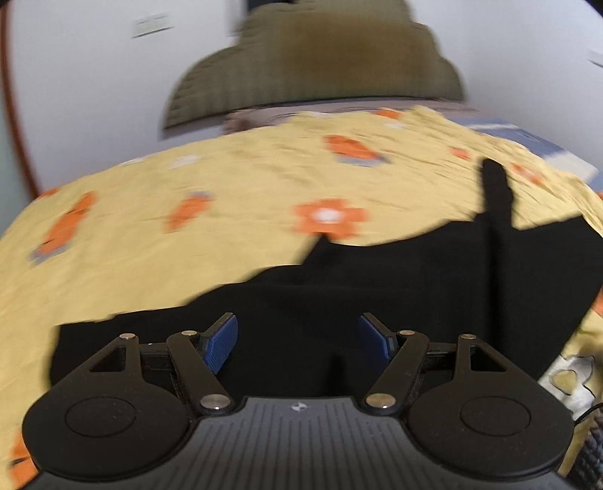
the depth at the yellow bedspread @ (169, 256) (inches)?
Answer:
12.1 in
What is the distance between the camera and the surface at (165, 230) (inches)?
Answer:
13.8 in
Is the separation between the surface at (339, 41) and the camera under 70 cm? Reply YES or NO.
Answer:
NO
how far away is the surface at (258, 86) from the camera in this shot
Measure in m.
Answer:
1.188 m
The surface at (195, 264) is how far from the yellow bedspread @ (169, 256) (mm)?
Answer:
41 mm
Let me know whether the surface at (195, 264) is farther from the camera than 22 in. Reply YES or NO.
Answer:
NO
